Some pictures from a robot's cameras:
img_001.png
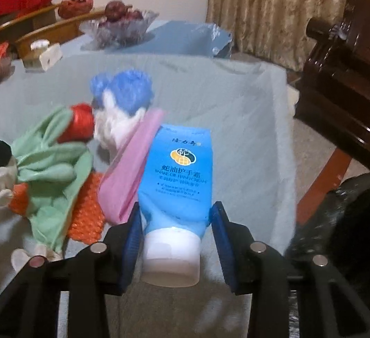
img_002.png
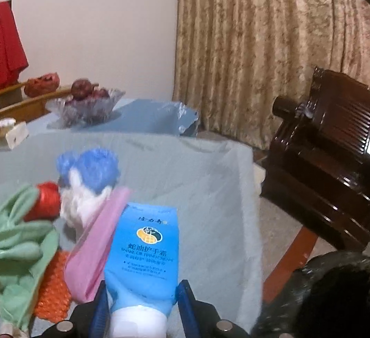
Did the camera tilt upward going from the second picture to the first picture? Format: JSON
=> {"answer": "no"}
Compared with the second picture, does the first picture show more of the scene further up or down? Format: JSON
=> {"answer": "down"}
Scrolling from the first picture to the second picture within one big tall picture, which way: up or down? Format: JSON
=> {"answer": "up"}
